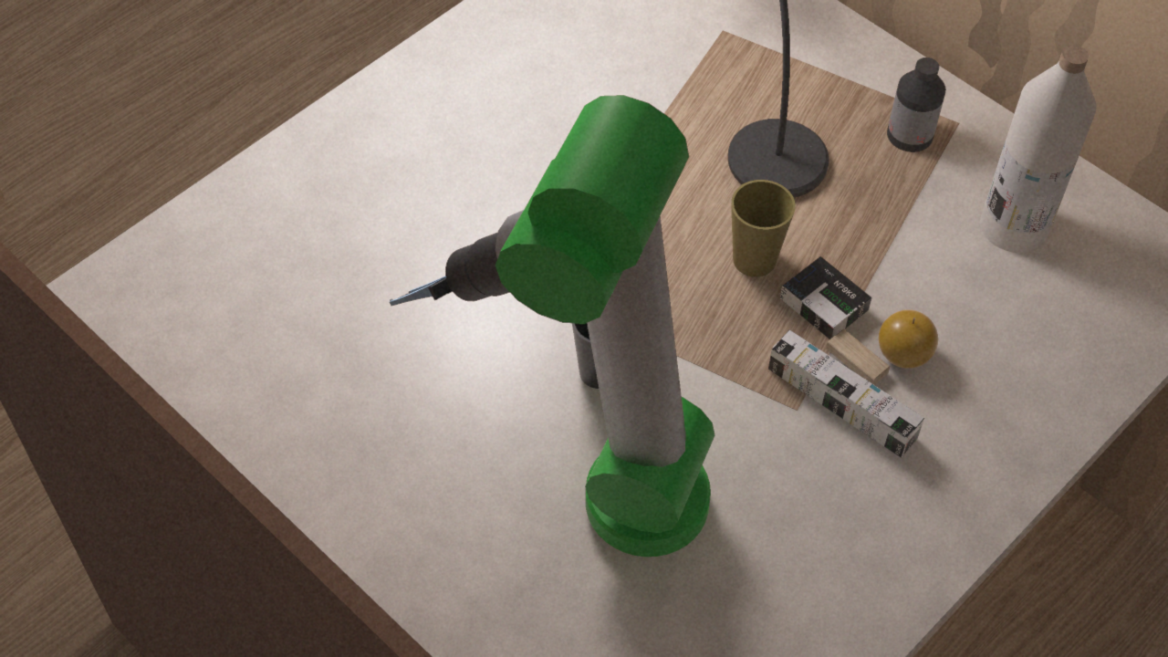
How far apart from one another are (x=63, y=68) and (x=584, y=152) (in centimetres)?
227.6

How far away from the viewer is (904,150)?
222.3 centimetres

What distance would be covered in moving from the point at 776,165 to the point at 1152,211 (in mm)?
491

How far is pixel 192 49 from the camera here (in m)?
3.454

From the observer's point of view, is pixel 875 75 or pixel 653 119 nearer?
pixel 653 119

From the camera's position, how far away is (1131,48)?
7.254 feet

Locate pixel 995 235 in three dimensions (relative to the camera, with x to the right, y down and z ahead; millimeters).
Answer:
(523, -118, 2123)

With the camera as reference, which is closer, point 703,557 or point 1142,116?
point 703,557

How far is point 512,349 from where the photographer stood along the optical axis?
203.3cm

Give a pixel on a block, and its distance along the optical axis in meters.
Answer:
(858,357), 2.012 meters

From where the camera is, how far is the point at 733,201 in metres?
2.028

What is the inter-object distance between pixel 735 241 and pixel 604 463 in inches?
16.00

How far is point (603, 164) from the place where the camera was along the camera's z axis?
1431 millimetres

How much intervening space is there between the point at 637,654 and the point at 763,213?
59.3cm

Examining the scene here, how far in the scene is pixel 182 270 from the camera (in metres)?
2.096

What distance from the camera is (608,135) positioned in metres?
1.451

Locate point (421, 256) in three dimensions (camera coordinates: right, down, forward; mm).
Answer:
(-206, -90, 2113)

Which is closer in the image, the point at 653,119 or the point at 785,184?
the point at 653,119
